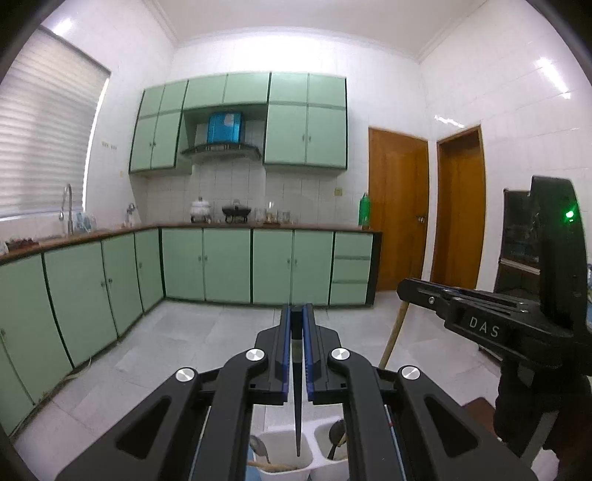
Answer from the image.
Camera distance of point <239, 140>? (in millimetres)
Approximately 2027 millimetres.
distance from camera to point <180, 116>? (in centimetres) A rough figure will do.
Depth: 176 centimetres.
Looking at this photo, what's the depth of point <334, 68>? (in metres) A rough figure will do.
Roughly 2.06 metres.
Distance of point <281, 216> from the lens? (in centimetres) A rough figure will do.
Point <281, 216> sits about 201 centimetres away.
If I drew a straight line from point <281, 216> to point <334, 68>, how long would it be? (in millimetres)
It comes to 2006 millimetres.
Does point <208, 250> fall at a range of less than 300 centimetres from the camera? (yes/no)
Yes.
